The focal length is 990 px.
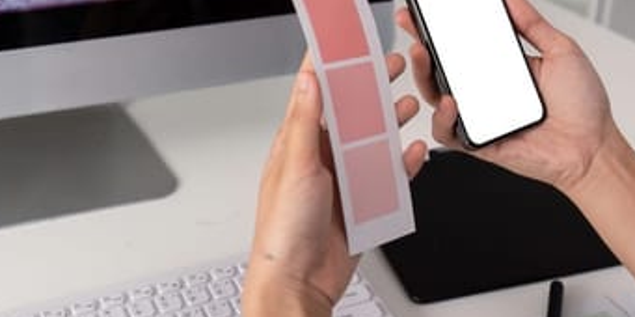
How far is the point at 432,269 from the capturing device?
735mm

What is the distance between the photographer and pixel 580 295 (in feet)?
2.36

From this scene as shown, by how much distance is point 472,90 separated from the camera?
75cm

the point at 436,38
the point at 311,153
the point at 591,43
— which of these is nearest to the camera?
the point at 311,153

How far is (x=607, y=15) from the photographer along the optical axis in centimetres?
190

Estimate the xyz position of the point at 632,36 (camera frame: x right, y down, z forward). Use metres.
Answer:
(0.63, -0.24, 1.96)

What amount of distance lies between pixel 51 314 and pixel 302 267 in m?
0.19

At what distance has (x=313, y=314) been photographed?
1.94ft

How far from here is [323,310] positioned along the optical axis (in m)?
0.61

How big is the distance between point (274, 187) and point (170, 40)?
0.69 feet

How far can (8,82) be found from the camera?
75 centimetres

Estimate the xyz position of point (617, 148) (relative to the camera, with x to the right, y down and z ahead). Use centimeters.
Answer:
(23, -1, 76)

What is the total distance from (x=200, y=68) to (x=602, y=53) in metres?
0.51

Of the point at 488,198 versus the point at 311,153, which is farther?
the point at 488,198

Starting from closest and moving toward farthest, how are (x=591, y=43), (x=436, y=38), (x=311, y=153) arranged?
1. (x=311, y=153)
2. (x=436, y=38)
3. (x=591, y=43)

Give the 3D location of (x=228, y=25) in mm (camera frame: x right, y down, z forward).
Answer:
(-72, -107, 794)

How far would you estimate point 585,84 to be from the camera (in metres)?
0.78

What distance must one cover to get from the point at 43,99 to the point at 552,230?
409 millimetres

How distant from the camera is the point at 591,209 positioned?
731 millimetres

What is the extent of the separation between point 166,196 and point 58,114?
0.17 m

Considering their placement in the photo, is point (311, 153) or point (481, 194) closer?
point (311, 153)

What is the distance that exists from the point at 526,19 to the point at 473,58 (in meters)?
0.09

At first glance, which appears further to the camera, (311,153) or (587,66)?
(587,66)
